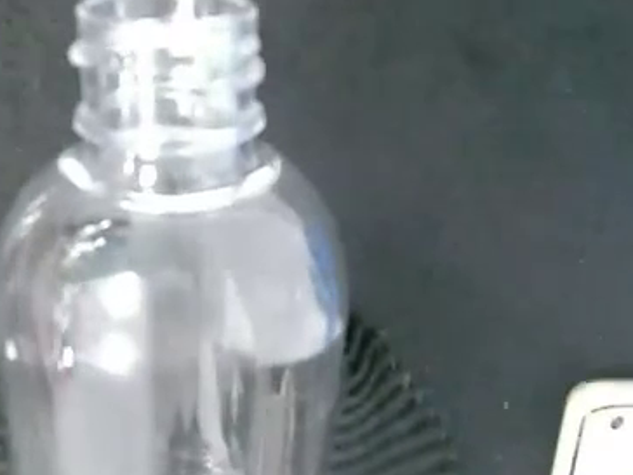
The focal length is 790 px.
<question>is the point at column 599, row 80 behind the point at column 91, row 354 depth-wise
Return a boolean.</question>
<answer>True</answer>
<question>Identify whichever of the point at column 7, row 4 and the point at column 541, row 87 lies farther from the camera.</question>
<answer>The point at column 541, row 87</answer>
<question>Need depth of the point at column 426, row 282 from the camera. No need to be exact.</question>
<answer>22 cm</answer>
